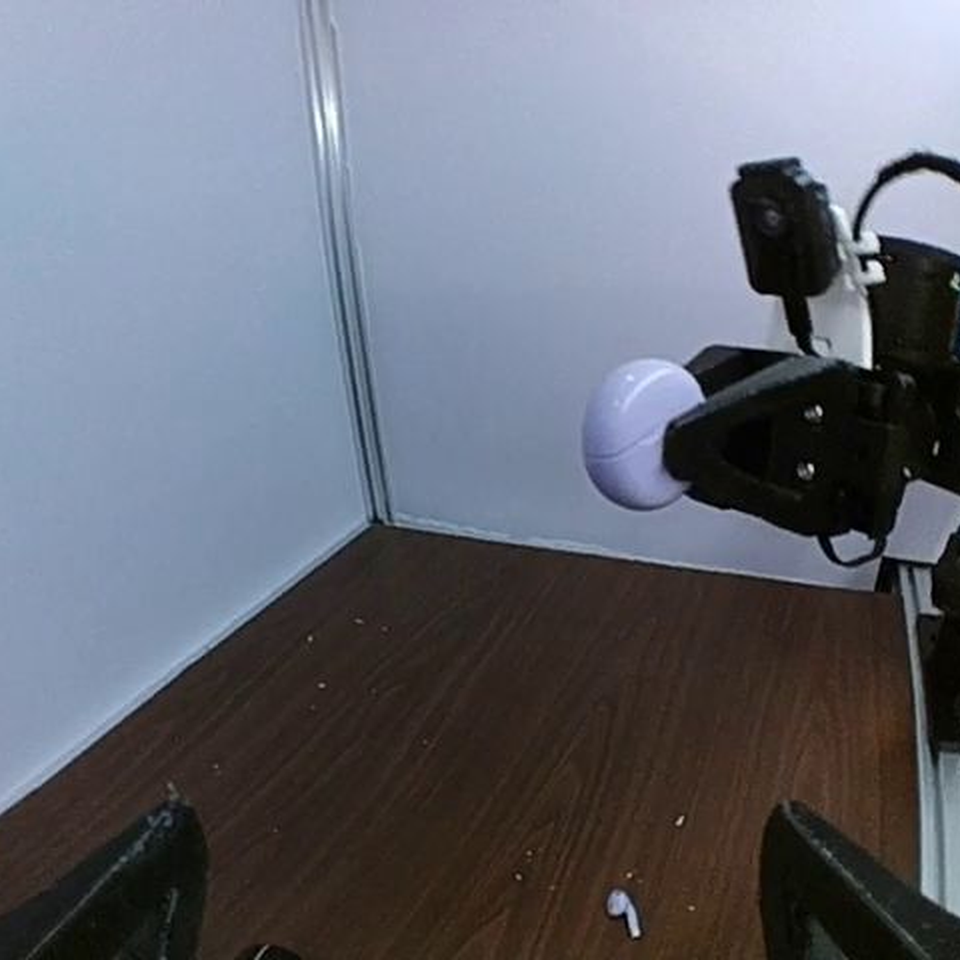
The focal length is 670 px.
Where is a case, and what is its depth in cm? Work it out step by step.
Position in the image: (627, 433)
Edge pixels: (625, 507), (652, 359)
Size in the image = √((652 - 625)² + (507 - 359)²) = 150 px
Physical size ≈ 4.7 cm
Distance from the camera = focal length × physical size / size in the image = 670 × 4.7 / 150 = 21.0 cm
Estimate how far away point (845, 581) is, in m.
0.724
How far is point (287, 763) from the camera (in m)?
0.535
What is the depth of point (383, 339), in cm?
91.5
